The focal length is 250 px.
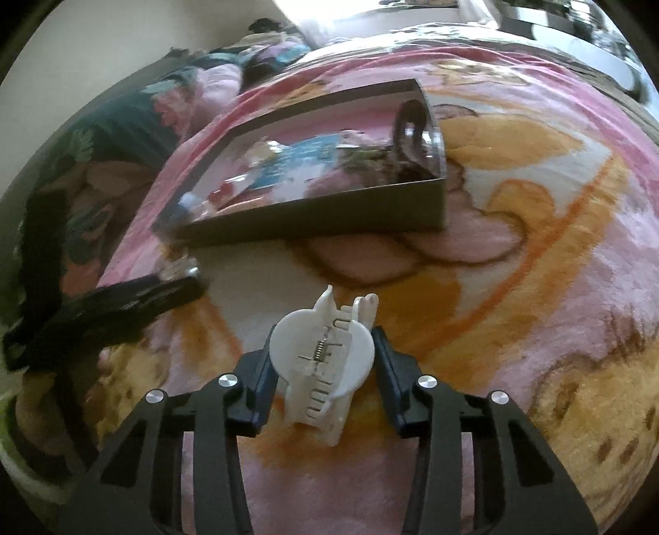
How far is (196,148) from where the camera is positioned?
0.486 m

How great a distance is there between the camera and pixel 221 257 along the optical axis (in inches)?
8.37

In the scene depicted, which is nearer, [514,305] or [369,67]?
[514,305]

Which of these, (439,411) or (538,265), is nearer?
(439,411)

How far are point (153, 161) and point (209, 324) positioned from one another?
0.488 meters

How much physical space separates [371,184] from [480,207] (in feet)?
0.259

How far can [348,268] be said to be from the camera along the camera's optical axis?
157 millimetres

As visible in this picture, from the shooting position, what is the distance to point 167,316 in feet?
0.641

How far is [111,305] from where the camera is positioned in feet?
0.344

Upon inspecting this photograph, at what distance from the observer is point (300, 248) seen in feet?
0.597

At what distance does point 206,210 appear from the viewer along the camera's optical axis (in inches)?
10.18

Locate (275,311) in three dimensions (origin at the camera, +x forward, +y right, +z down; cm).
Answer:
(15.7, -3.2, 2.6)

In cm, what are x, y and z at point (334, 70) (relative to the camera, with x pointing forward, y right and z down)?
(47.0, 1.9, -48.1)

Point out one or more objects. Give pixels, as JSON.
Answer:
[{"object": "dark floral quilt", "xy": [124, 124]}]

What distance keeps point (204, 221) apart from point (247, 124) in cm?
24.2

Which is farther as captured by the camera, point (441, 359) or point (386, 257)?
point (386, 257)

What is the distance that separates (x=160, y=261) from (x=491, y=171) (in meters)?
0.363

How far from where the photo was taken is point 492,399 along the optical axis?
0.202ft
